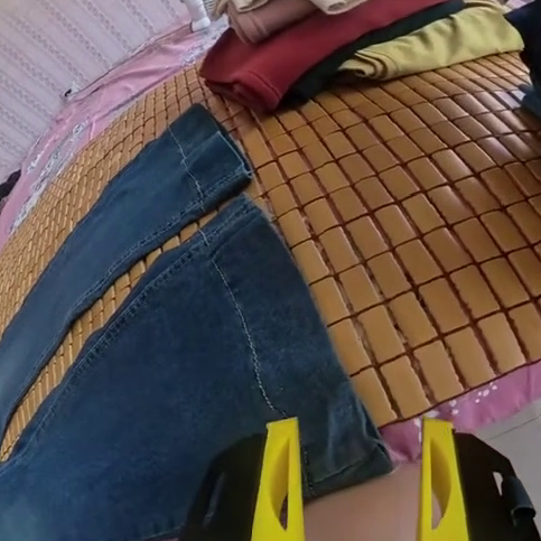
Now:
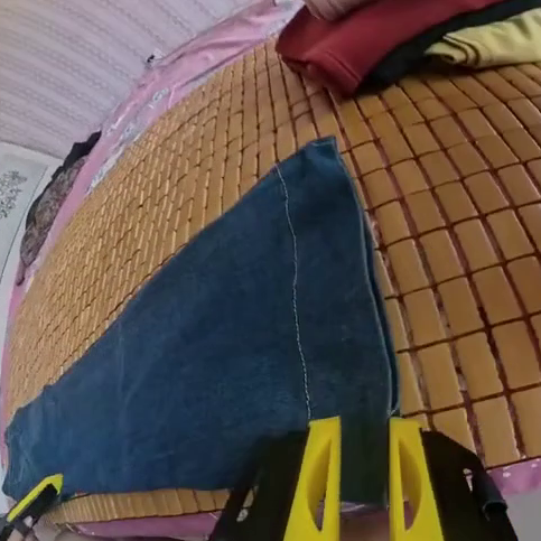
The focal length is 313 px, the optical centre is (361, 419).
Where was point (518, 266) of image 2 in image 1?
[432, 236]
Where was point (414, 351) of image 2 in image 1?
[355, 316]
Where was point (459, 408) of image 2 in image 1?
[402, 357]
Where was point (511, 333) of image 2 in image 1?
[435, 289]
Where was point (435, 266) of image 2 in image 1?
[362, 246]
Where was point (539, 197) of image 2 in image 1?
[444, 181]
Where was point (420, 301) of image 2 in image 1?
[354, 277]
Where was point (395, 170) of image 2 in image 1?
[319, 173]
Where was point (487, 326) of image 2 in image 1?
[414, 286]
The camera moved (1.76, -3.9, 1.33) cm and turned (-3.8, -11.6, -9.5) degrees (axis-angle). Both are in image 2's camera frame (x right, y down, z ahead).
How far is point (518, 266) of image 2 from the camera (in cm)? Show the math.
Match in image 1: (432, 236)
Lens distortion: too large to triangulate
Depth ≈ 16.6 cm
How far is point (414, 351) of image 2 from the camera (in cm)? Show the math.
Match in image 1: (355, 316)
Lens distortion: small
With the camera's turn undone = (355, 316) rotated by (3.8, 11.6, 9.5) degrees = (439, 296)
Parallax in y = 296 - 351 = -55 px
Pixels from centre = 296 - 419 = -123 px
Depth = (focal length × move down - pixels from centre × move ahead) / parallax = (313 × (-3.9) - (-123) × 1.33) / (-55) = (-1220.7 - (-163.59)) / (-55) = -1057.11 / (-55) = 19.2 cm
